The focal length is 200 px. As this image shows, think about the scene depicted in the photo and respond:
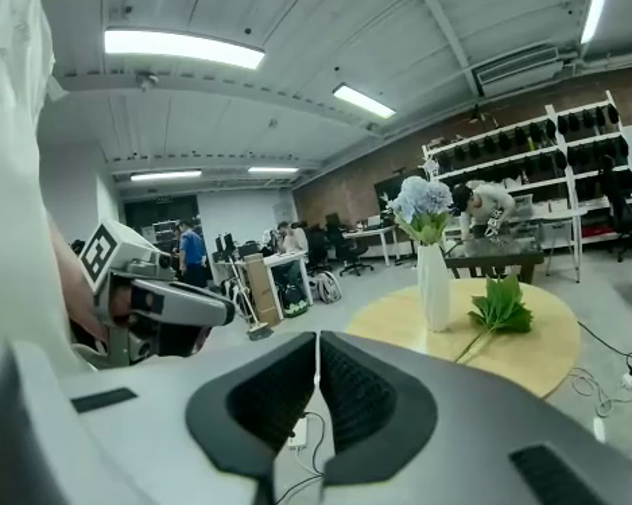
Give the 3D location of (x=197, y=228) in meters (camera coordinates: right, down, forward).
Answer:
(-3.130, -0.597, 4.936)

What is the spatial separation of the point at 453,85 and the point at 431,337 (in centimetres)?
398.3

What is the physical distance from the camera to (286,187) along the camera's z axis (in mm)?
5946

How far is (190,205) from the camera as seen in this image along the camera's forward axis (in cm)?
478.4

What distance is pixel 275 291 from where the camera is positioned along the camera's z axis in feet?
8.066

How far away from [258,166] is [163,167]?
6.304 ft

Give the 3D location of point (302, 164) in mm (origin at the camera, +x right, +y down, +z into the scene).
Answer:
(-354, -2225, 4884)

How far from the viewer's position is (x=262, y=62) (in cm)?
160.4

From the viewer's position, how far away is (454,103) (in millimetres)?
2648

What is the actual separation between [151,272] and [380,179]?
184.01 inches

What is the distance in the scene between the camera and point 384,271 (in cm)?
378.1

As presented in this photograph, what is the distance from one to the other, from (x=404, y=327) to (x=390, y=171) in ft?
13.961

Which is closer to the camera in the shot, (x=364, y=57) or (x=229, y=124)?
(x=364, y=57)

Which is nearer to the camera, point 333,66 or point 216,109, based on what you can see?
point 333,66

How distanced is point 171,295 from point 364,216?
4916mm

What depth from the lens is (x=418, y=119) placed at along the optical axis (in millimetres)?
3212

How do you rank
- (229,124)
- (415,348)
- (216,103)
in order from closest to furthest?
(415,348) → (216,103) → (229,124)

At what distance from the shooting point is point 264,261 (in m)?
2.512

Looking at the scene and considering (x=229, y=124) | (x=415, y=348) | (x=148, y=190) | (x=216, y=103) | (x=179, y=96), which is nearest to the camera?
(x=415, y=348)

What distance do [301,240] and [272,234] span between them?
1.080m

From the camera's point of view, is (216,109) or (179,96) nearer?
(179,96)

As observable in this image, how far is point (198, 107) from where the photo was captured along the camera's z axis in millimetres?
2029

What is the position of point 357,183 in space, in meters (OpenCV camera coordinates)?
(1.024, -1.681, 4.742)
